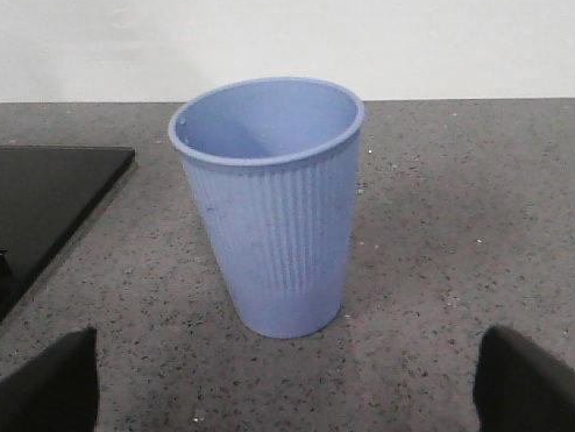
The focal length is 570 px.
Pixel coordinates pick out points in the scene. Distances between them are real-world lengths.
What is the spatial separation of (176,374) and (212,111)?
12.2 cm

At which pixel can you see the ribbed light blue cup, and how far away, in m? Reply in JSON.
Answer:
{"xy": [272, 205], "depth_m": 0.215}

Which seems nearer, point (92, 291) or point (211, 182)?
point (211, 182)

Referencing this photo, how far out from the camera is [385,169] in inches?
15.72

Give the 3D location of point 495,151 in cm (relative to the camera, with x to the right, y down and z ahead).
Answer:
(14.7, -4.5, 40.4)

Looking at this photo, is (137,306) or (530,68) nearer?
(137,306)

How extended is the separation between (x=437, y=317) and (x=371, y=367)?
1.79 inches

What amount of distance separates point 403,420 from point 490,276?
0.103 metres

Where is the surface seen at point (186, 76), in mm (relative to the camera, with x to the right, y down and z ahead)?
(-91, -126, 518)

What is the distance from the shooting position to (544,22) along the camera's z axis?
43.2 cm

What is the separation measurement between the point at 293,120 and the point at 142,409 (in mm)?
145

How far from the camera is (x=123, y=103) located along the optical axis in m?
0.537

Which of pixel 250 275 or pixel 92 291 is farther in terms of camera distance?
pixel 92 291

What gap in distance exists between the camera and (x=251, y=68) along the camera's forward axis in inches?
19.65

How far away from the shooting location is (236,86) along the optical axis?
0.868ft

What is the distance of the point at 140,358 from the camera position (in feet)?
0.906

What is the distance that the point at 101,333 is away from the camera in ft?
0.959

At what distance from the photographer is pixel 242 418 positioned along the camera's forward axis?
242mm

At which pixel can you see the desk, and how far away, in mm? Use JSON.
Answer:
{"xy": [476, 240], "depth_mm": 326}
